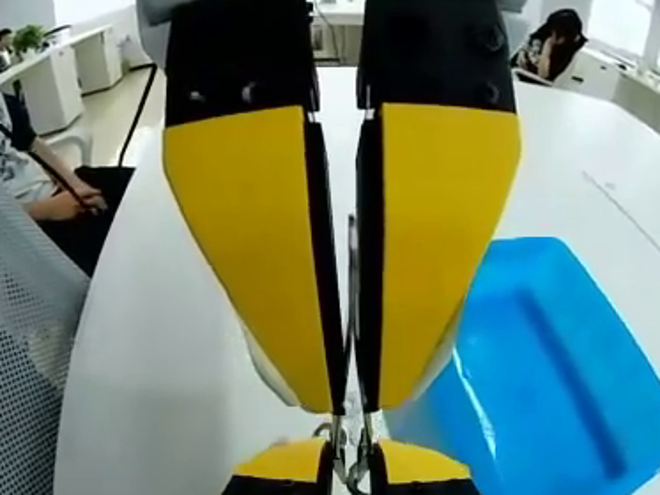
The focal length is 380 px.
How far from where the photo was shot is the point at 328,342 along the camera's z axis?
0.184 ft

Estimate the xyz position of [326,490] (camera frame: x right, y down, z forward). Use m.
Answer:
(-0.002, 0.058, 0.077)

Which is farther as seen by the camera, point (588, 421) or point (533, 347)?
point (533, 347)

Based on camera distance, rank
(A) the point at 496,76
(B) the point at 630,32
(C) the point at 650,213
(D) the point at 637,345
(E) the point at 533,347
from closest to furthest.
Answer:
(A) the point at 496,76, (D) the point at 637,345, (E) the point at 533,347, (C) the point at 650,213, (B) the point at 630,32

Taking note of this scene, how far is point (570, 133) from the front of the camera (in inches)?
21.29

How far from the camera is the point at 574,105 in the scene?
2.321 feet

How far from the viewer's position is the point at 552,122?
0.567 m

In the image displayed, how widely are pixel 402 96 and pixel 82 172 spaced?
982 millimetres

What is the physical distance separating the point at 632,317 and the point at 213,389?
1.070 ft

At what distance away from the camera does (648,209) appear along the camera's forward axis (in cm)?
37.1

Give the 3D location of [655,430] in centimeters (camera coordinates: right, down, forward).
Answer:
(17.7, 9.7, 12.7)

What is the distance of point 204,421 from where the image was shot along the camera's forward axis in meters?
0.181

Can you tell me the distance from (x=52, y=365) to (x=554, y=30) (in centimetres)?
238.6

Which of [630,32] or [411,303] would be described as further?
[630,32]

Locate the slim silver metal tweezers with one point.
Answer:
[342,448]

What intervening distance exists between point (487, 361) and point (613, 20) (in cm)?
522.0

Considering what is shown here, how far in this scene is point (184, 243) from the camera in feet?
0.957

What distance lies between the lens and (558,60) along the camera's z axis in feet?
5.423
